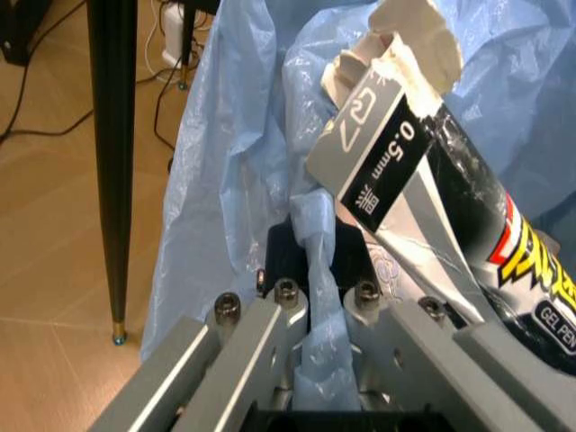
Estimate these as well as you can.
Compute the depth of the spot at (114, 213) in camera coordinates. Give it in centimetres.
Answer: 43.9 centimetres from the camera.
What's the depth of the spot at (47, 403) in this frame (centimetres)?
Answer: The depth is 65.1 centimetres.
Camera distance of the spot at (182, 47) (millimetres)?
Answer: The spot at (182, 47) sits about 1074 millimetres away.
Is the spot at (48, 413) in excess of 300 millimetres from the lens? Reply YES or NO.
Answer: YES
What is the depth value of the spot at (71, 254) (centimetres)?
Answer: Looks like 79.2 centimetres.
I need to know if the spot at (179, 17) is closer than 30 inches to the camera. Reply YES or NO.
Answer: NO
